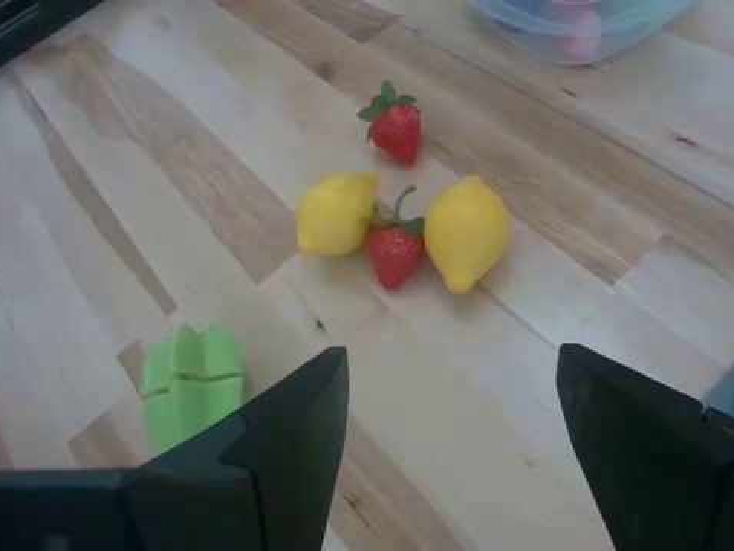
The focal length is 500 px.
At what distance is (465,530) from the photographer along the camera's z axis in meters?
0.21

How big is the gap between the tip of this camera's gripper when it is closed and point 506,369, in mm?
142

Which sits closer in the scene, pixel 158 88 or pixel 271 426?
pixel 271 426

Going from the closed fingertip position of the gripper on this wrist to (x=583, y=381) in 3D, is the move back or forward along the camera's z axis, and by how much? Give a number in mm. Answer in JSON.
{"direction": "back", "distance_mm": 18}

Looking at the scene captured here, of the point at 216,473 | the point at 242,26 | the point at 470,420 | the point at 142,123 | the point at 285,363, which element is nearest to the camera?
the point at 216,473

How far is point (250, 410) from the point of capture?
76mm

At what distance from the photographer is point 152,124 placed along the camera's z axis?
1.324 ft

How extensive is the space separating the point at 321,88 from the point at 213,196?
114 mm

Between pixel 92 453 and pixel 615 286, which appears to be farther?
pixel 92 453

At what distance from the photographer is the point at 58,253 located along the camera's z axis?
0.36 metres

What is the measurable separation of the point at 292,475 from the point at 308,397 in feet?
0.04

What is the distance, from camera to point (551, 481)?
0.21 m

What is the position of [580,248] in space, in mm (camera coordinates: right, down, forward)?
(114, -14, 259)

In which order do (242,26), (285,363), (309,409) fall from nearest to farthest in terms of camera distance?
(309,409), (285,363), (242,26)

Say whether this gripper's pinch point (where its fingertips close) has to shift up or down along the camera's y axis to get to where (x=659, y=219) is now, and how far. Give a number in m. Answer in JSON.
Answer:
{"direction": "up", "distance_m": 0.049}

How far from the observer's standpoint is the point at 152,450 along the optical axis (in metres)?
0.27

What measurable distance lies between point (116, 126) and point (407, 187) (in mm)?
256

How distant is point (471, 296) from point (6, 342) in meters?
0.29

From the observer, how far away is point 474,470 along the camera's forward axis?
0.22m

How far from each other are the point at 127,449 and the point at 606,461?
26.1cm

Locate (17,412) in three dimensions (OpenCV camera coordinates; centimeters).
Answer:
(-20.2, 8.0, 30.3)

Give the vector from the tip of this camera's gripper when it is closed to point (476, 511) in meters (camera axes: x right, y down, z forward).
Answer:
(0.028, 0.084, 0.105)

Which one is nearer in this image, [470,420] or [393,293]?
[470,420]

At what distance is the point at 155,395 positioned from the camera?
9.51 inches

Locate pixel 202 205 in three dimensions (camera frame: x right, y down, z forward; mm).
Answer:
(-110, -47, 346)

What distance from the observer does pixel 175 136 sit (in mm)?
389

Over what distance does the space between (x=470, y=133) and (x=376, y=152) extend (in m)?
0.06
